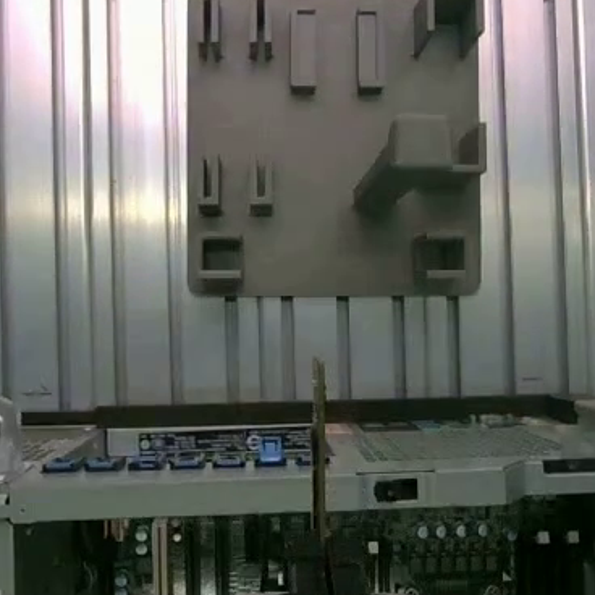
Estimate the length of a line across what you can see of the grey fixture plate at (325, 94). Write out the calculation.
Actual size ≈ 20.1 cm
Edge pixels: (188, 139), (484, 139)
Size in pixels = 484 - 188 = 296 px
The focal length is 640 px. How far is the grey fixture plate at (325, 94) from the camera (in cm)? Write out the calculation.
Depth = focal length * actual size / size in pixels = 640 * 20.1 / 296 = 43.5 cm
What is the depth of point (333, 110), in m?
0.45
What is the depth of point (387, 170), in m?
0.33
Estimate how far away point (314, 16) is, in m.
0.45
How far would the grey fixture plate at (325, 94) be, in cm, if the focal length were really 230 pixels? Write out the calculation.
Depth = focal length * actual size / size in pixels = 230 * 20.1 / 296 = 15.6 cm
